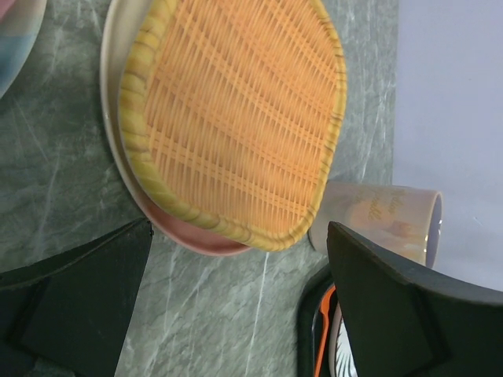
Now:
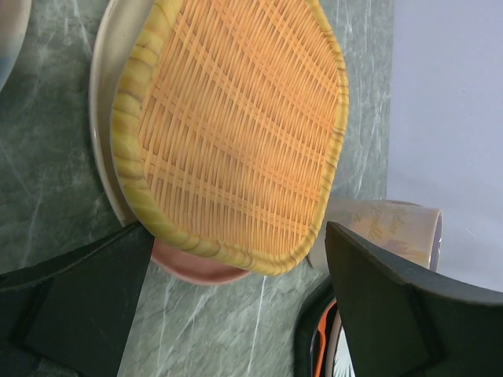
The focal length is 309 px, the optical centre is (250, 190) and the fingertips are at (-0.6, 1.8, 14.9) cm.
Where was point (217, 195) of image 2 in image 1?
[218, 173]
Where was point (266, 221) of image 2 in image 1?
[265, 200]
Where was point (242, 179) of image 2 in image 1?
[241, 159]
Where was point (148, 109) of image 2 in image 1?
[152, 89]
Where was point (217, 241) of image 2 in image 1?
[217, 215]
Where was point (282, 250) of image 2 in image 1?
[281, 228]
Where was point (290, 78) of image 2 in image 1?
[288, 65]
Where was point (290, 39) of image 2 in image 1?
[288, 27]
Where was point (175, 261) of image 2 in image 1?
[179, 230]
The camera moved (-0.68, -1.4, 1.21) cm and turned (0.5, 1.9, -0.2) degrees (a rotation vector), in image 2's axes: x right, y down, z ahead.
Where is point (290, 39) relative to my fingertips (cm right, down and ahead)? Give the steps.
Match in image 1: (288, 27)
Lens distortion: too large to triangulate
Estimated depth ~ 22.2 cm
Right of the camera ~ 2.9 cm
Down from the camera ~ -11.0 cm
From the fingertips = (right, down, depth) - fingertips = (2.9, -11.0, 22.2) - (-0.6, 1.8, 14.9) = (3.5, -12.8, 7.3) cm
Between the fingers? no
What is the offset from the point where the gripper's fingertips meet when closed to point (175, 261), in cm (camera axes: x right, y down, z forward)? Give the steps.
Match in image 1: (179, 230)
Lens distortion: small
Without the rotation = (179, 230) rotated by (-0.5, -1.9, 0.2) degrees = (168, 233)
Shift in y = 233 - 261 = -28 px
Pixels from centre = 233 - 190 = 43 px
Depth = (focal length * move down - pixels from centre * move ahead) / shift = (309 * (-1.4) - 43 * 1.21) / (-28) = (-432.6 - 52.03) / (-28) = -484.63 / (-28) = 17.3 cm
Right of the camera = (x - centre x) * depth / focal length = (175 - 250) * 17.3 / 309 = -4.2 cm
Down from the camera = (y - centre y) * depth / focal length = (261 - 190) * 17.3 / 309 = 4.0 cm
From the fingertips = (right, down, depth) - fingertips = (-4.2, 4.0, 17.3) - (-0.6, 1.8, 14.9) = (-3.6, 2.2, 2.4) cm
Between the fingers? no
